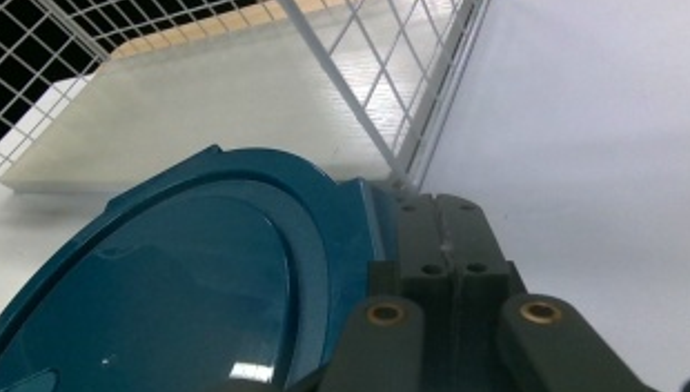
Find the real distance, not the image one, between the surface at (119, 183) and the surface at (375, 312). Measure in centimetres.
~29.7 centimetres.
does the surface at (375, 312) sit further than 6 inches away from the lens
No.
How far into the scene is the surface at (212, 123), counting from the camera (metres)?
~0.310 metres.
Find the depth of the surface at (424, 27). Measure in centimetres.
~25.9 centimetres.
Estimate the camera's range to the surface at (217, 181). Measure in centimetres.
~16.7 centimetres.
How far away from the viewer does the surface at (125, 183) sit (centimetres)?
~32.1 centimetres.
